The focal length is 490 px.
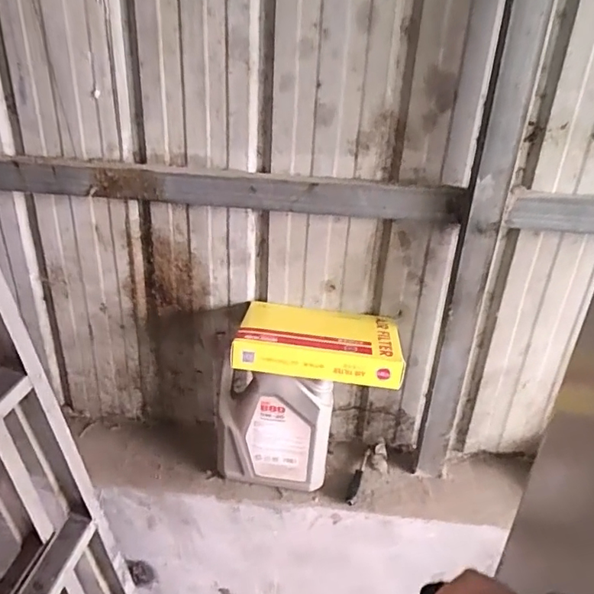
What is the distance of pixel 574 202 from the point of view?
2.609 feet

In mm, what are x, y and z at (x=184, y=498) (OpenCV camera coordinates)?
(-223, 397, 977)

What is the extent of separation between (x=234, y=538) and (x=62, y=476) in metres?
0.377

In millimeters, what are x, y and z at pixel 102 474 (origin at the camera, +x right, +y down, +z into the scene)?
(-385, 352, 980)

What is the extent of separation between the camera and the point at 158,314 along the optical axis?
1016mm

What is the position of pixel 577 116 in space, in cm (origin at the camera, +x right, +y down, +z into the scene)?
(43.3, -27.9, 76.3)

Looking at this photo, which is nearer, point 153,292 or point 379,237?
point 379,237

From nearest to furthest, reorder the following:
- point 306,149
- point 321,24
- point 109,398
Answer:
point 321,24 → point 306,149 → point 109,398

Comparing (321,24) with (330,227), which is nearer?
(321,24)

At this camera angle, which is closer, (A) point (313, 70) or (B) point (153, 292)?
(A) point (313, 70)

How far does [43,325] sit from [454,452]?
92.9 centimetres

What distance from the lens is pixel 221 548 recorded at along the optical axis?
1024 millimetres

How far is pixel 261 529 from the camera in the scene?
992 millimetres

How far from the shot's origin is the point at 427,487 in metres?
1.010

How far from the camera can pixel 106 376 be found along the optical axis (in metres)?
1.098

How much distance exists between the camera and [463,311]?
0.861 meters

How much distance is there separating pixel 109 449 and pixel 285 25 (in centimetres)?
87.9

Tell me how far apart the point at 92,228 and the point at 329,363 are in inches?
20.27

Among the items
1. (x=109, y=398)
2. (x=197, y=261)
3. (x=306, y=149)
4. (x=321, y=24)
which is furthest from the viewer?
(x=109, y=398)

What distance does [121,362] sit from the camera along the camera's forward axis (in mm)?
1078

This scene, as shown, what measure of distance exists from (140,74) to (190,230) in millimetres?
278

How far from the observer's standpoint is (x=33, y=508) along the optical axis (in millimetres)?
796

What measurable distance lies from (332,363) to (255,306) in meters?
0.230
